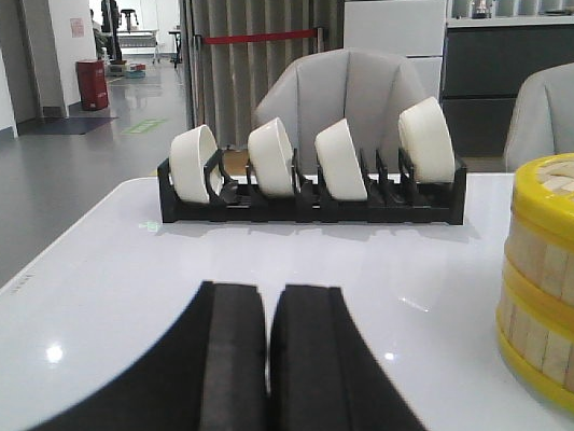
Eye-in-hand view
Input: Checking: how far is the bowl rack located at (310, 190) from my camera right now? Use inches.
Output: 30.0 inches
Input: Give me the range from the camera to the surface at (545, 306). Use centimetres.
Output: 37.7 centimetres
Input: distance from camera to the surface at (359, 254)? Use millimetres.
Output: 621 millimetres
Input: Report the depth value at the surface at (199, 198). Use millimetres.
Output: 713 millimetres
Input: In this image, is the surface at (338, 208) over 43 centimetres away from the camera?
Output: Yep
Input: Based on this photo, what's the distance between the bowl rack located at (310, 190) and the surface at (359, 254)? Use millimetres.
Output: 172 millimetres
